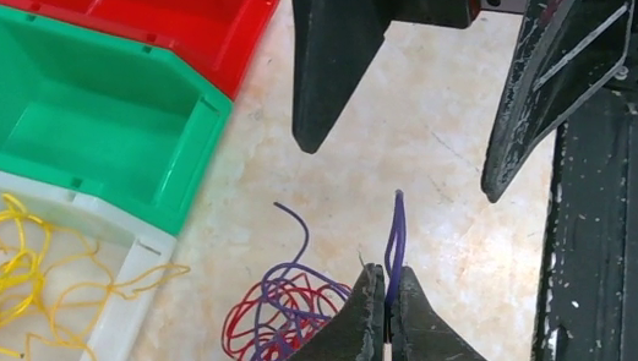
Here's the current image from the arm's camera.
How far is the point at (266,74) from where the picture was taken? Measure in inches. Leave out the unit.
19.6
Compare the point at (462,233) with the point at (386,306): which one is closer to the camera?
point at (386,306)
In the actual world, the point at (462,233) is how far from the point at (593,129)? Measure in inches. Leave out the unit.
6.6
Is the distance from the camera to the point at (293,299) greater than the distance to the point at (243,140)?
no
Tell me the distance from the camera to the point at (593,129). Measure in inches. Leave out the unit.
18.4
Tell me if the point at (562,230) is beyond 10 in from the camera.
yes
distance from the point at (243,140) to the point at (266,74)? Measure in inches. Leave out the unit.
2.8
